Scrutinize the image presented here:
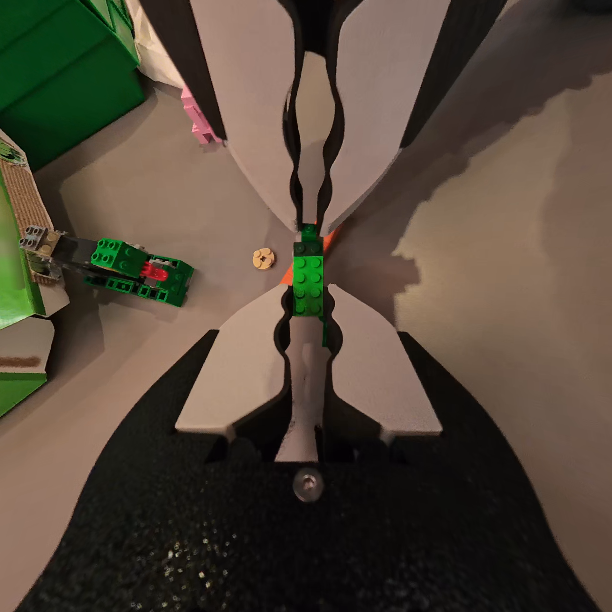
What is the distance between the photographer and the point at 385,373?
3.08 inches

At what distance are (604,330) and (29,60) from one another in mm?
432

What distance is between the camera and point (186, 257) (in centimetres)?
20.3

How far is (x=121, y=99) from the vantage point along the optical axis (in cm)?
25.6

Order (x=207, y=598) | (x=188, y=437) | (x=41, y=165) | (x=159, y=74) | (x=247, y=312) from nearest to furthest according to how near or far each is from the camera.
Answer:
(x=207, y=598) → (x=188, y=437) → (x=247, y=312) → (x=159, y=74) → (x=41, y=165)

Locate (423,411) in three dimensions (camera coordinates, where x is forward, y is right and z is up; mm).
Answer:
(67, 31, -28)

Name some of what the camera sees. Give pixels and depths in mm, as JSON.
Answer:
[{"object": "grey table", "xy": [496, 331], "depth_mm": 138}, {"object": "bright green studded plate", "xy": [308, 285], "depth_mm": 136}, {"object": "tan round plate", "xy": [264, 259], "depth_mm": 184}, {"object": "larger green build", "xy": [139, 271], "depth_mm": 155}]

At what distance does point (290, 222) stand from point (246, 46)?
0.063 m

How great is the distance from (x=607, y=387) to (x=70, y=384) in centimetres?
33.6

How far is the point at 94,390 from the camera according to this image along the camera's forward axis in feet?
0.635

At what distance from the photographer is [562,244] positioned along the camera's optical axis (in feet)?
0.459

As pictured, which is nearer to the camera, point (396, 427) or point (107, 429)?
point (396, 427)

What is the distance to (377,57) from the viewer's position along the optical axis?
0.234 feet

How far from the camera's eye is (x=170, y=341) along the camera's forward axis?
188 millimetres

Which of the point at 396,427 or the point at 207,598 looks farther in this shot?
the point at 396,427

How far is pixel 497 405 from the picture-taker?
13.0 centimetres

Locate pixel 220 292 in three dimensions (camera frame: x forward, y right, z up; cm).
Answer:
(18.7, -6.2, 1.0)

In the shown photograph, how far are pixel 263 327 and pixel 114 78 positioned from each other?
0.307 meters
